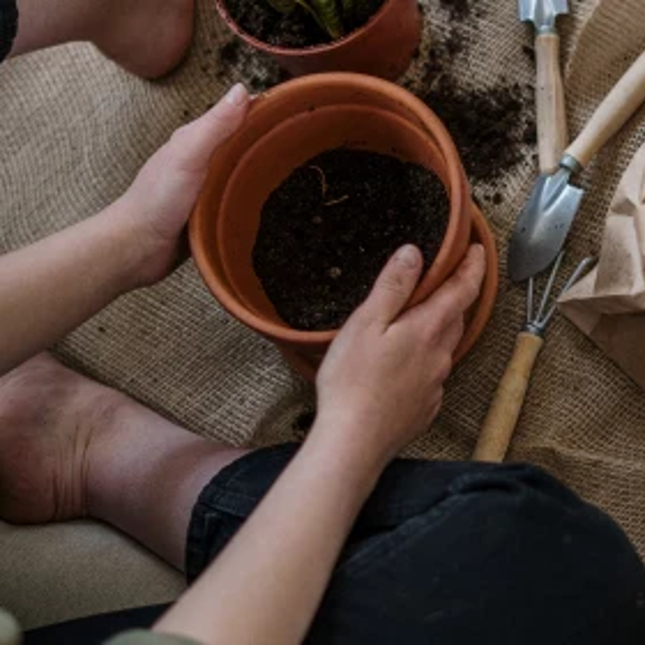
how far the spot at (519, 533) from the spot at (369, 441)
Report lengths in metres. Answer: It's about 0.11 meters.
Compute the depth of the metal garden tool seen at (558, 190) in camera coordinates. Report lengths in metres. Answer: That's 1.28 meters.
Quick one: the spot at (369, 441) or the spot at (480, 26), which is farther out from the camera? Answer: My answer is the spot at (480, 26).
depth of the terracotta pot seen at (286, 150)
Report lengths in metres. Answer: About 1.23 meters.
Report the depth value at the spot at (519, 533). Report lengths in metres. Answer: Approximately 1.09 meters.
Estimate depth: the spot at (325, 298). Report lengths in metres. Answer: Looks like 1.24 meters.
